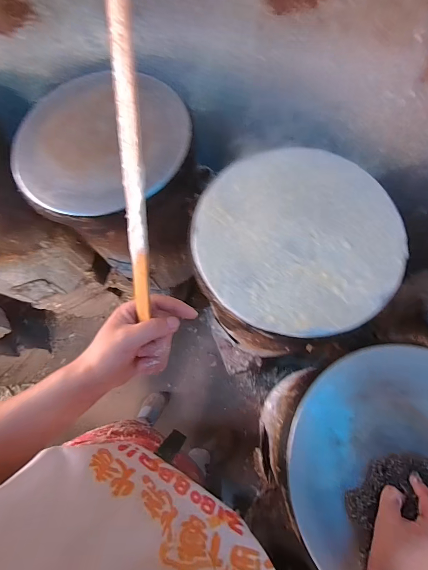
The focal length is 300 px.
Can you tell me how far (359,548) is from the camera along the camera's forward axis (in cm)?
41.2

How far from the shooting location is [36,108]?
2.225 ft

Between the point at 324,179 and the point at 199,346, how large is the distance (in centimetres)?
95.5

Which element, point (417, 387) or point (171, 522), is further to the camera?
point (417, 387)

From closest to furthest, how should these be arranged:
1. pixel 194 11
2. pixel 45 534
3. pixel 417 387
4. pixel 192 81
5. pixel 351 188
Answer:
pixel 45 534
pixel 417 387
pixel 351 188
pixel 194 11
pixel 192 81

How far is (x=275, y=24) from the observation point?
66.4 centimetres

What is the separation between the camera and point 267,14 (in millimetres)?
654

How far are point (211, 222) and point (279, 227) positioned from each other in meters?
0.12

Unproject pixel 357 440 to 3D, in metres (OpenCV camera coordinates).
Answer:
(0.216, 0.234, 0.454)

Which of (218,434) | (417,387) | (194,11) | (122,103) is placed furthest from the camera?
(218,434)

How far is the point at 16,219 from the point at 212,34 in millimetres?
637

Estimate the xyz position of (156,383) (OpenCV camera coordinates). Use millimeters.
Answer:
(-271, 461, 1418)

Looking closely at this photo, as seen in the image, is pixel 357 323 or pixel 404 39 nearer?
pixel 357 323

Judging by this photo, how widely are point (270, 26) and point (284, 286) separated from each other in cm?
59.5

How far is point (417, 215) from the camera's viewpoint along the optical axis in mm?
945

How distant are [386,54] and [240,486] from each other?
139.0 cm

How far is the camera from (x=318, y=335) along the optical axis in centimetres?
49.9

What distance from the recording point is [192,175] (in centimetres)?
74.0

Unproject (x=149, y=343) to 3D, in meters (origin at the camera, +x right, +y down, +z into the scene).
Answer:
(-0.066, 0.060, 0.307)

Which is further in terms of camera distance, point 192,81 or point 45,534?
point 192,81

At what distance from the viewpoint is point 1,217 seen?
70.0 centimetres

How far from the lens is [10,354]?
1189 mm

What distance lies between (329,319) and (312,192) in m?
0.24
